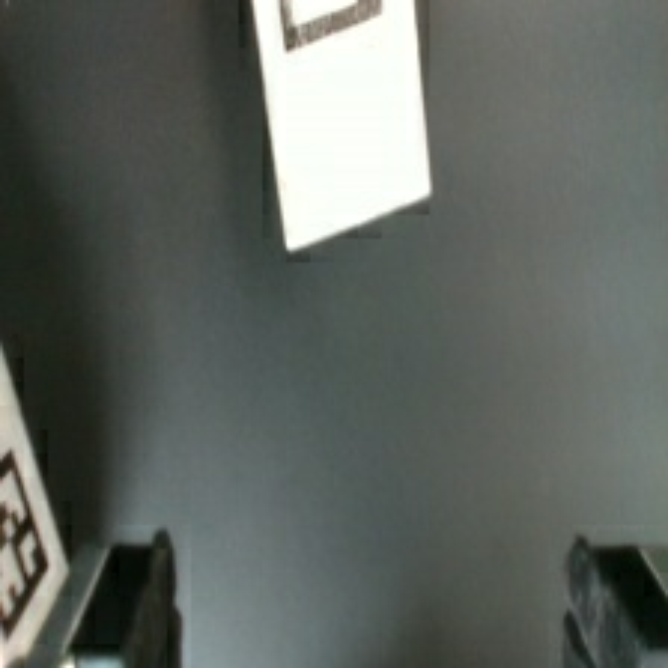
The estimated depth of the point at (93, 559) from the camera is 77 mm.
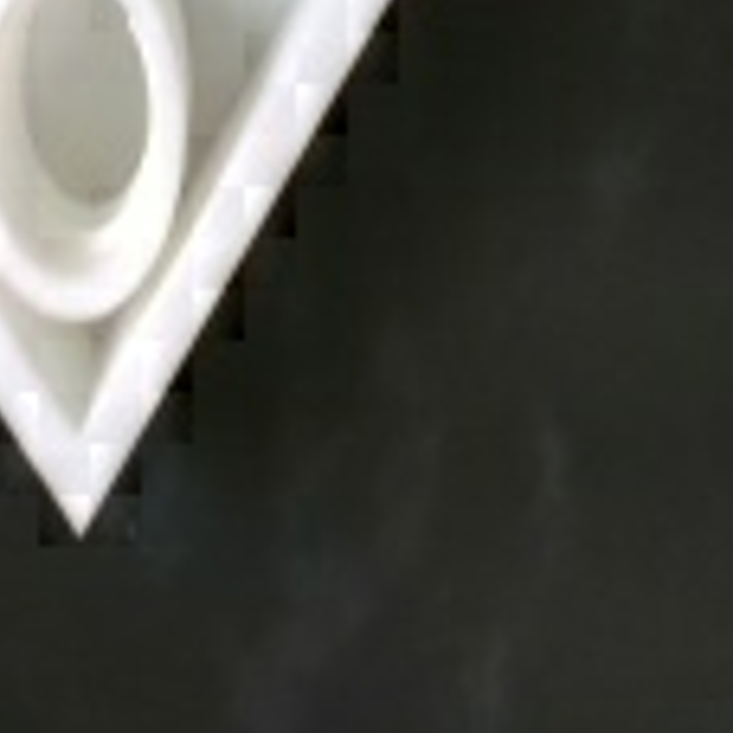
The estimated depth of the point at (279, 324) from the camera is 178 mm.
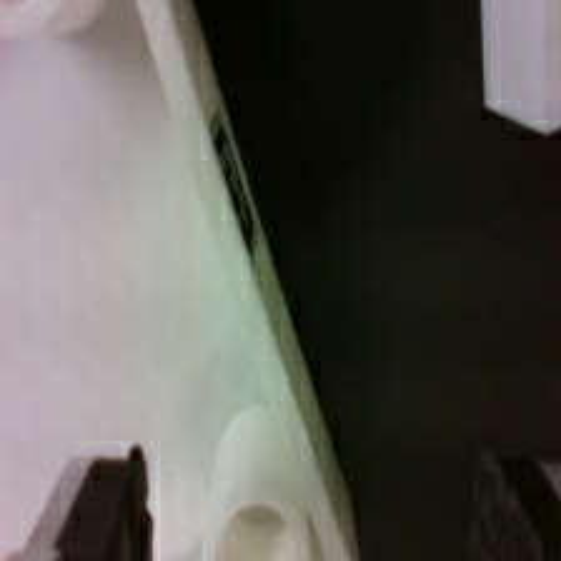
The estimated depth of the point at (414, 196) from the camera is 130 mm.
